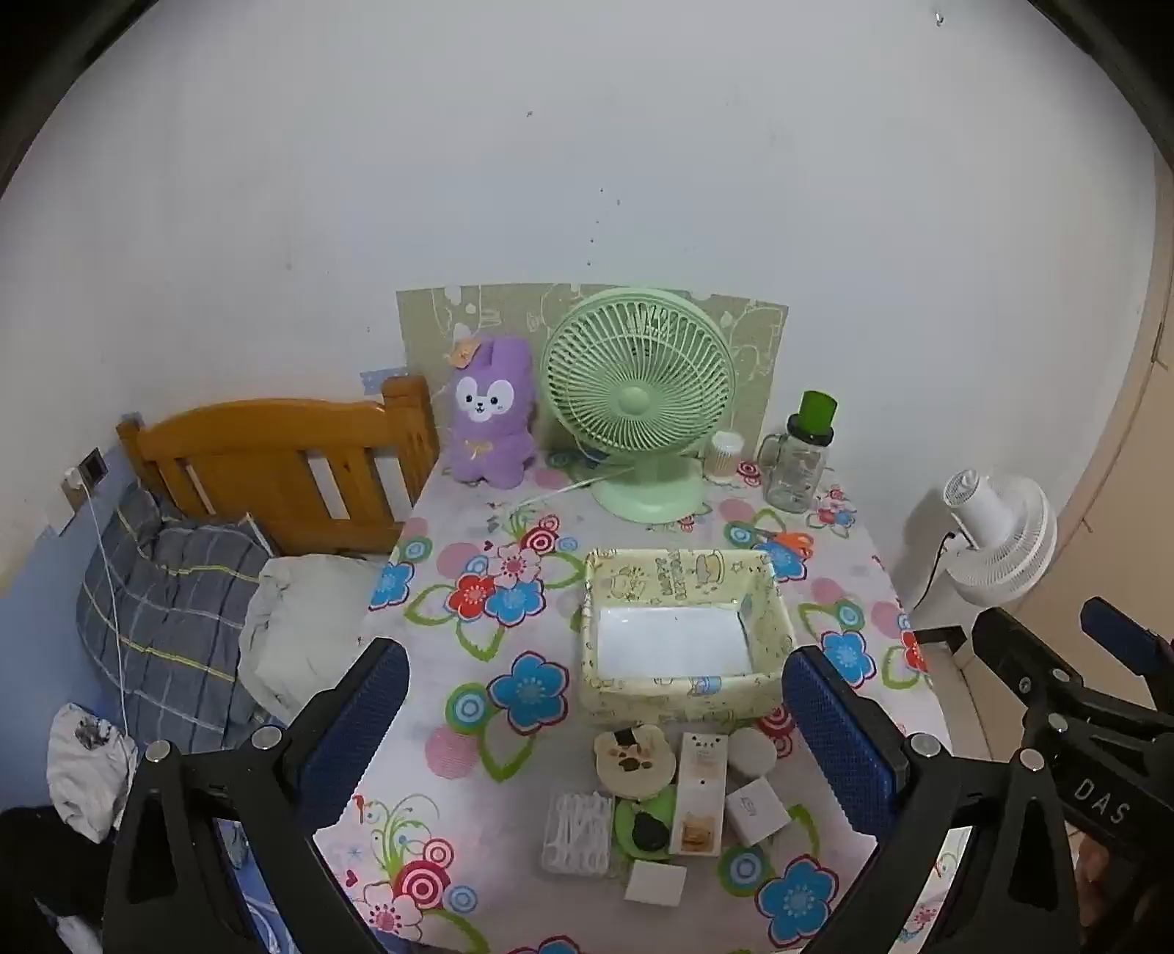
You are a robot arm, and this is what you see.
how far the white block at [654, 882] from the green desk fan at [637, 369]
Give it in metres. Leave out the unit.
0.478
Checking: how far is the white block at [654, 882] from my camera right now (metres)? Leave out the unit.
0.276
The green desk fan at [637, 369] — how wide is it in reality (metres)? Leave out the unit.
0.213
How far from the camera would you say the green desk fan at [637, 369] is (metres)? Leave out the unit.
0.442
From the camera, how far is the pale yellow patterned box at [621, 577] (metres)? Leave out the unit.
0.478
